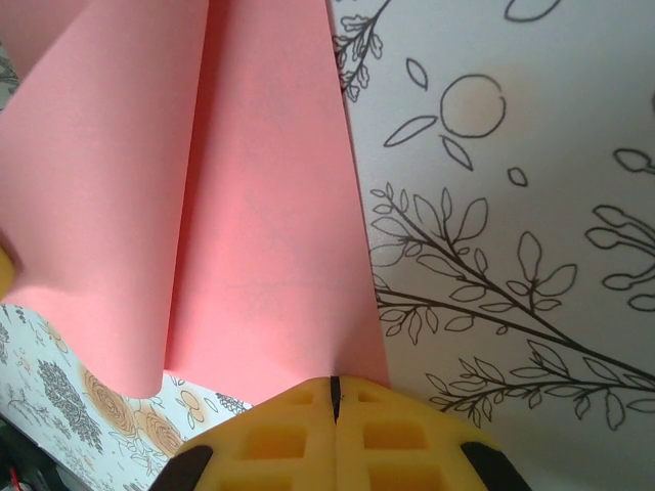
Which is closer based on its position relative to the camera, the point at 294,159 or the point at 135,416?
the point at 294,159

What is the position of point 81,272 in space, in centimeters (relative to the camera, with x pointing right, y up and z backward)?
(-5.6, -0.6, -9.0)

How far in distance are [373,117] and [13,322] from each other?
24.9cm

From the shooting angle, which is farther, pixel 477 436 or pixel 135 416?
pixel 135 416

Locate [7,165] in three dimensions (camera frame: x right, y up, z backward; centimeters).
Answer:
(-6.2, 1.5, -7.5)

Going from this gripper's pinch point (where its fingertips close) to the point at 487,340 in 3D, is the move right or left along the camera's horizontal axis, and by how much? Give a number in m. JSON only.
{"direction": "right", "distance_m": 0.026}

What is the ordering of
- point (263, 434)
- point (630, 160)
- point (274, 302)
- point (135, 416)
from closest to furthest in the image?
1. point (630, 160)
2. point (263, 434)
3. point (274, 302)
4. point (135, 416)

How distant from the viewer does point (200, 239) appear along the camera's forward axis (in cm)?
10.0

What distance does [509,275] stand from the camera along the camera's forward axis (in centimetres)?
6.3

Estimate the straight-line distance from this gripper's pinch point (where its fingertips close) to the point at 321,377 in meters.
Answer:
0.009

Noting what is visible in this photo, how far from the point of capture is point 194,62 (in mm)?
72

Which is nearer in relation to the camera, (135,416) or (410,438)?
(410,438)

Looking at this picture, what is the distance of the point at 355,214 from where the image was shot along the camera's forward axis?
0.241 ft

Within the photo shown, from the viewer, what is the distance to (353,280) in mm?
80

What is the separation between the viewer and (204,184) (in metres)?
0.09

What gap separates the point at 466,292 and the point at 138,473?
0.699 ft

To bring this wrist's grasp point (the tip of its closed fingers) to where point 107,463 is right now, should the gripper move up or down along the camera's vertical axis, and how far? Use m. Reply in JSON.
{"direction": "down", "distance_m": 0.091}

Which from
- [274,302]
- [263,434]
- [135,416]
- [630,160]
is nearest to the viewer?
[630,160]

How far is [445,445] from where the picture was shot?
62 mm

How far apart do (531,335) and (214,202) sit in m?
0.07

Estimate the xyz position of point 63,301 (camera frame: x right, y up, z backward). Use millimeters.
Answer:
(-66, -14, -97)

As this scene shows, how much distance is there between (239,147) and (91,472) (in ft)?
0.91

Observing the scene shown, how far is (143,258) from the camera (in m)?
0.09

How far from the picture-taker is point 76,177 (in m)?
0.07

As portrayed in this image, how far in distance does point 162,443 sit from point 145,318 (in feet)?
0.32

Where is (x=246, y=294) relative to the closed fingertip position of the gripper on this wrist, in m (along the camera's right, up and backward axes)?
(-0.022, 0.024, -0.006)

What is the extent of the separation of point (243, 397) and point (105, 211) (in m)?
0.07
